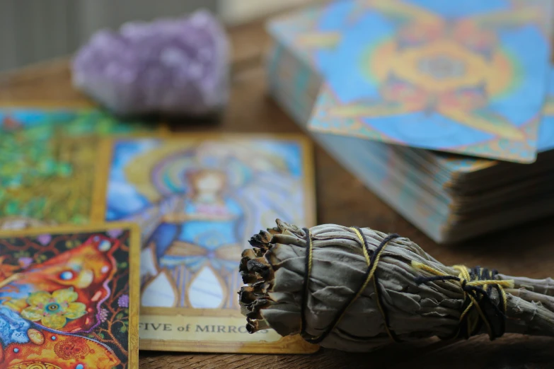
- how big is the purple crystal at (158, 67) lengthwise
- 5.7 cm.
